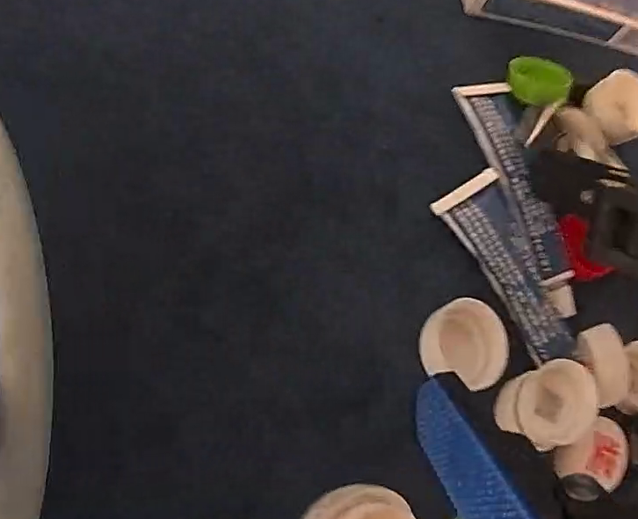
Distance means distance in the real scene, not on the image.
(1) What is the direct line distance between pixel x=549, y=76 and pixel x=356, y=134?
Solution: 0.098 m.
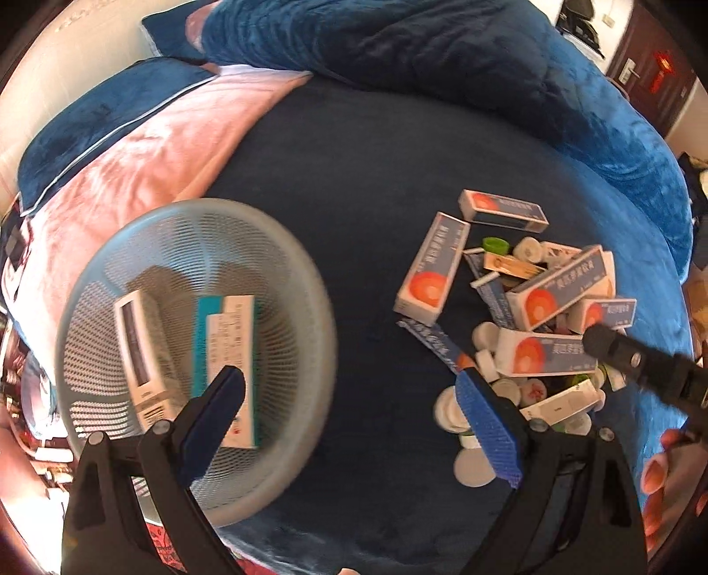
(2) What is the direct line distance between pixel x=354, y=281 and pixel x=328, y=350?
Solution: 0.115 m.
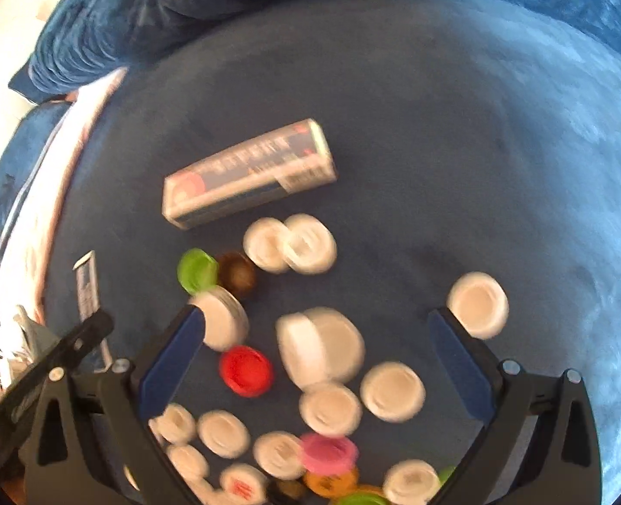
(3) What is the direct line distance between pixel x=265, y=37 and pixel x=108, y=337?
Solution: 0.400 m.
